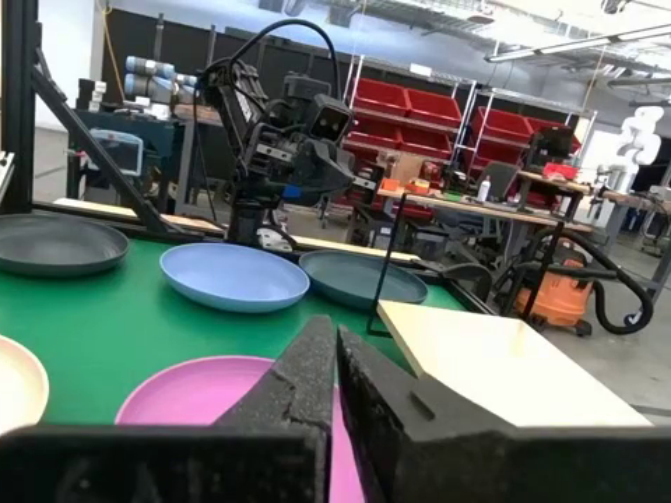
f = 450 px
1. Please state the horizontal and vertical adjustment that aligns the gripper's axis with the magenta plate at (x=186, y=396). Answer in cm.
8.8 cm to the left, 17.7 cm down
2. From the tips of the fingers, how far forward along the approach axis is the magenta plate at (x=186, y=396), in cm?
Around 20.0 cm
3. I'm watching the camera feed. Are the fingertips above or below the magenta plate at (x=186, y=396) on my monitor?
Above
